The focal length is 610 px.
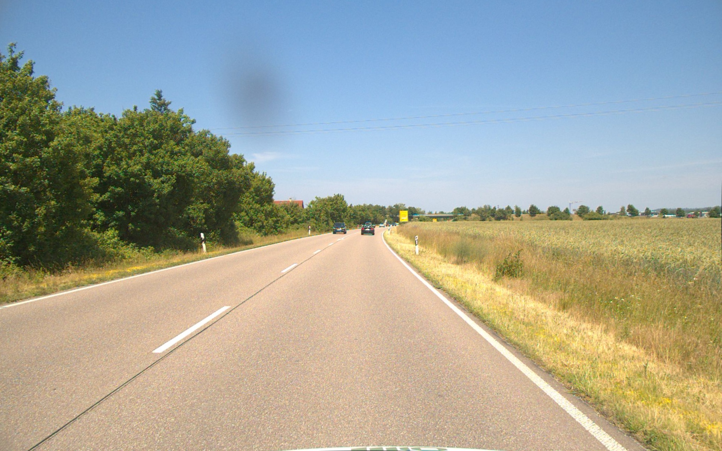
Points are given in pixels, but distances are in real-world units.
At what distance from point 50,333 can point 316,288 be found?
696 cm

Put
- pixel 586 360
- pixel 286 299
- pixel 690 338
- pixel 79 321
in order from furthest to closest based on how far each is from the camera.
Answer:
pixel 286 299, pixel 79 321, pixel 690 338, pixel 586 360

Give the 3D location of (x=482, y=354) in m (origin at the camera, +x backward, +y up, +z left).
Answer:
(-7.29, -1.52, -1.38)

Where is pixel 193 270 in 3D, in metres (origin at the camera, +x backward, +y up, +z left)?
(-20.18, -1.52, 5.78)

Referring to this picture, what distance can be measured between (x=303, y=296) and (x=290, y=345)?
17.0 feet

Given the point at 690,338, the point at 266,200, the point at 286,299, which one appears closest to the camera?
the point at 690,338

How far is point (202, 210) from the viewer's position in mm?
37954

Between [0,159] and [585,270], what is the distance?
1761 cm

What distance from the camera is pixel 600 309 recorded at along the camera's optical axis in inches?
461

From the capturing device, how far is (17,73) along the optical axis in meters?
20.4

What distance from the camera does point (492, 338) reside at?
829 cm

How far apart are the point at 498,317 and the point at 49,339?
21.3 feet

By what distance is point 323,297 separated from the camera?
12755 mm

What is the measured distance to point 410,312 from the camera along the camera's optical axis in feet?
35.3

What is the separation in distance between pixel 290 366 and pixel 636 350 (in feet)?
16.2

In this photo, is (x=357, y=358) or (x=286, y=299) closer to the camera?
(x=357, y=358)

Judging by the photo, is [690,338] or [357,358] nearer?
[357,358]

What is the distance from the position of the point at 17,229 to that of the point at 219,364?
1587cm

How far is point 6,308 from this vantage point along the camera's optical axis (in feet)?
35.9

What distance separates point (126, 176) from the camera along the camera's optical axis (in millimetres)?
27873

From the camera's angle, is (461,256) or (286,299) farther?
(461,256)

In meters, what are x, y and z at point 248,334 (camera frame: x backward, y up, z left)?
(-8.47, -1.50, 1.65)

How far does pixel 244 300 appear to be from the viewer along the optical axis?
12.2 m
